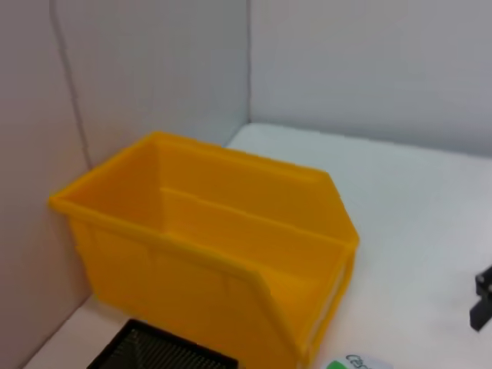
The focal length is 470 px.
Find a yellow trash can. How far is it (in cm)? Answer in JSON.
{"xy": [223, 246], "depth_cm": 48.1}
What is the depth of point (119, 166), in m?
0.421
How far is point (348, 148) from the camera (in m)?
0.673
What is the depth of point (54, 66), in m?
0.355
